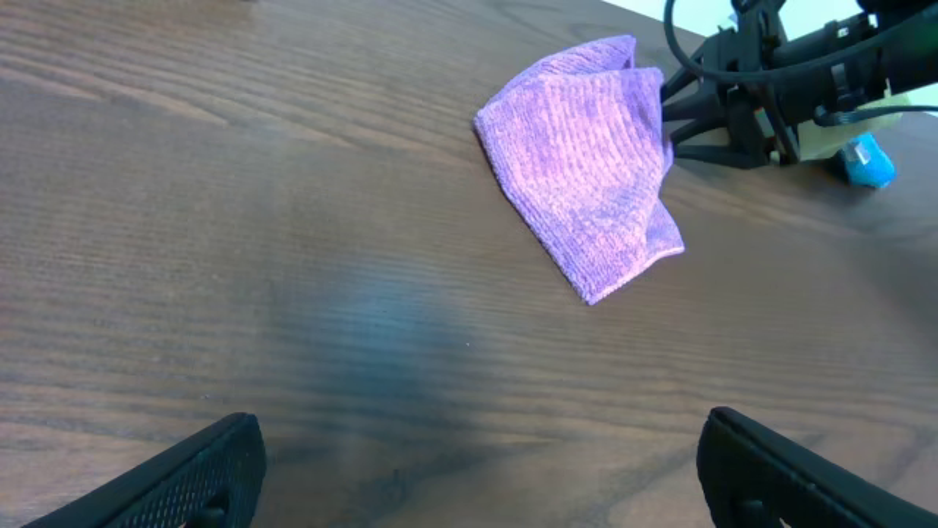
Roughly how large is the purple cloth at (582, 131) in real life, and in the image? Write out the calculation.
Actual size: about 16.6 cm
Edge pixels: (540, 60), (657, 258)
Size in pixels = sqrt((657 - 540)^2 + (258 - 60)^2) = 230 px
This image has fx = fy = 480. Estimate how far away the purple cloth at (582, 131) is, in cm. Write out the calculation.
Distance from the camera = focal length * actual size / size in pixels = 480 * 16.6 / 230 = 34.6 cm
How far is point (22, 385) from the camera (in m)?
0.17
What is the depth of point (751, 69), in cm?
31.2
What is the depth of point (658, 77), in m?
0.35
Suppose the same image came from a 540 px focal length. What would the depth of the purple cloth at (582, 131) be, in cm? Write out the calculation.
Distance from the camera = focal length * actual size / size in pixels = 540 * 16.6 / 230 = 39.0 cm
